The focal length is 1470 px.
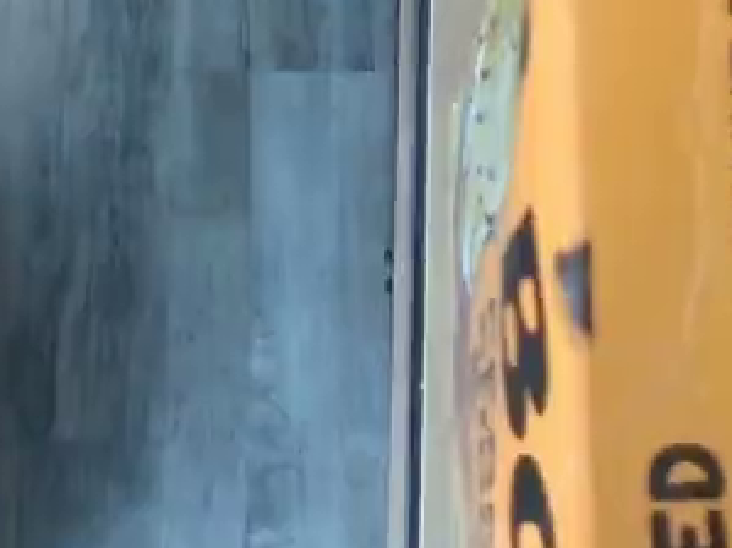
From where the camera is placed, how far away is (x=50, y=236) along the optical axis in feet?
3.302

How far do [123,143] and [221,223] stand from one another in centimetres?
8.6

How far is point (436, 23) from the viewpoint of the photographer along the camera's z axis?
0.280 m

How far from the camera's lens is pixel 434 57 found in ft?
0.915

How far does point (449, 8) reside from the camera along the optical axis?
280 mm

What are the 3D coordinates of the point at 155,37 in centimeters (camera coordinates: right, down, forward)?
(-14.4, -16.2, 102.1)

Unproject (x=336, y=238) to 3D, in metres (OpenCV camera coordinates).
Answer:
(-0.020, -0.024, 1.003)

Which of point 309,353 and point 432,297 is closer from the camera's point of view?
point 432,297

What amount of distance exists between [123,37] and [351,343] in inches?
10.28

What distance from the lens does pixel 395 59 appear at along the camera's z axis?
3.340 ft

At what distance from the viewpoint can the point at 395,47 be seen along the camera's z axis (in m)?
1.019

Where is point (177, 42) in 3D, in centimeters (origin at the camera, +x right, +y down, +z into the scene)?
(-12.9, -15.9, 102.0)

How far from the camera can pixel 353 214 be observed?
3.298 ft

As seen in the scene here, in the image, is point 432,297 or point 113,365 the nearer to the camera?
point 432,297

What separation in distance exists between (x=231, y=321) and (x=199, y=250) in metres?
0.053

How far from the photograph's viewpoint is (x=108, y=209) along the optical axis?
100.8 cm

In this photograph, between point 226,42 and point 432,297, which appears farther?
point 226,42

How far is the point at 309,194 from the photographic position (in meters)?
1.007

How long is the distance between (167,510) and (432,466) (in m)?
0.737

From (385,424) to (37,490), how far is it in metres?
0.227

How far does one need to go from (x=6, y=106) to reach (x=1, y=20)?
0.060 metres
